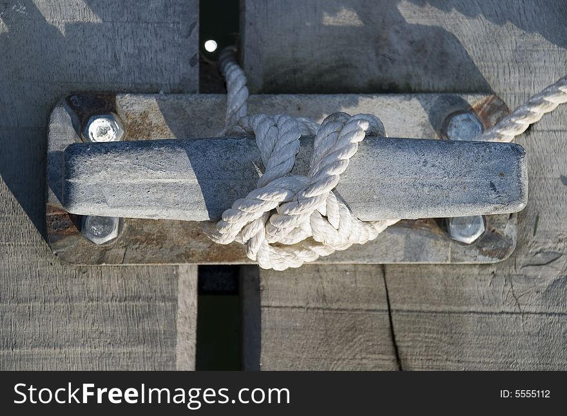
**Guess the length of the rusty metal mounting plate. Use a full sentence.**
End to end, the rusty metal mounting plate spans about 14.5 inches.

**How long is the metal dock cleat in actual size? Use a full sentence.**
The longest side of the metal dock cleat is approximately 13.3 inches.

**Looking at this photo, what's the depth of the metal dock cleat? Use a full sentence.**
The distance from the camera to the metal dock cleat is 23.7 inches.

